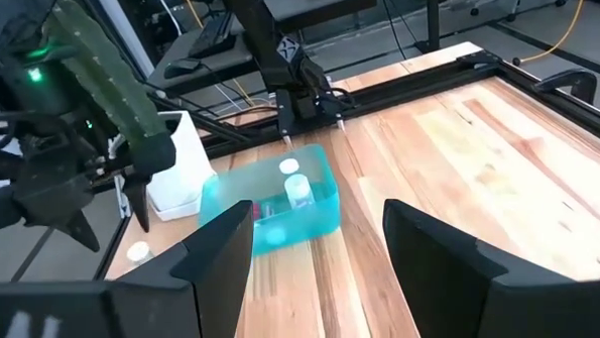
### What planar nudge makes the fingers point straight at the cactus? Answer in a sentence.
In the plane perpendicular to the gripper's axis, the tool must move to align with the cactus by 26.9 centimeters to the left and 1.7 centimeters up.

### How far away is the bottle at column 297, row 185 from the hand's fingertips? Answer in a sentence.
The separation between the fingertips and the bottle at column 297, row 185 measures 31.9 centimeters.

### Relative to where the hand is now, is the white cap at column 288, row 165 left or right? Answer in a sentence.
To reach the white cap at column 288, row 165, the hand has to go left.

### Is the teal bin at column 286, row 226 within a radius of 15 centimeters around the gripper fingertips?
No.

